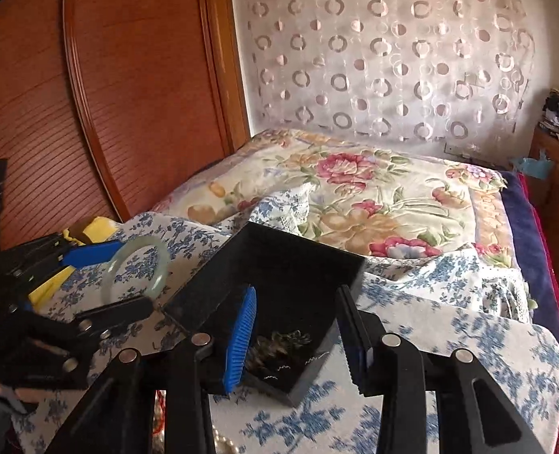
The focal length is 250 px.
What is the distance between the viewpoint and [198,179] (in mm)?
968

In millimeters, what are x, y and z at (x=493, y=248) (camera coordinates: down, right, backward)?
(64, 668, -567)

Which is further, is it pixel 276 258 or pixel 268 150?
pixel 268 150

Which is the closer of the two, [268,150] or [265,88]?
[268,150]

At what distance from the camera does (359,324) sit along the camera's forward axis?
0.269 ft

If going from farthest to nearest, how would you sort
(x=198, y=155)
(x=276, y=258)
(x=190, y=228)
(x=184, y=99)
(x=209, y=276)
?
1. (x=198, y=155)
2. (x=184, y=99)
3. (x=190, y=228)
4. (x=276, y=258)
5. (x=209, y=276)

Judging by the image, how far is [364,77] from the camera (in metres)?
1.54

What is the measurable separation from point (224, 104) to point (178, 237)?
1110mm

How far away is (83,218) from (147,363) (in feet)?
2.48

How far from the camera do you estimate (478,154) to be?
1.38 metres

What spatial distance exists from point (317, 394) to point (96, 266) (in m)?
0.38

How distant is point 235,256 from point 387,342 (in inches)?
7.74

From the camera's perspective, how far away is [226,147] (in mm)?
1344

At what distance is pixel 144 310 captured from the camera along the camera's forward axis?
134mm

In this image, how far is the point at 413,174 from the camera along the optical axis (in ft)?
3.11

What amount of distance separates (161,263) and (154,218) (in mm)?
290

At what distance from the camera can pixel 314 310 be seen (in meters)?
0.21

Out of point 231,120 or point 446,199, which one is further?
point 231,120

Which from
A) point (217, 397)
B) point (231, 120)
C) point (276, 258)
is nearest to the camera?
point (217, 397)

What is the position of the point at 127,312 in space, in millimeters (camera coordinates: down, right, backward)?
(51, -92, -124)

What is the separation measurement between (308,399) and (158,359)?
0.15 meters

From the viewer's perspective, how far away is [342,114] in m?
1.82

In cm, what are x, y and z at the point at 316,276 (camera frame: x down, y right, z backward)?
(4.7, 3.5, -22.9)
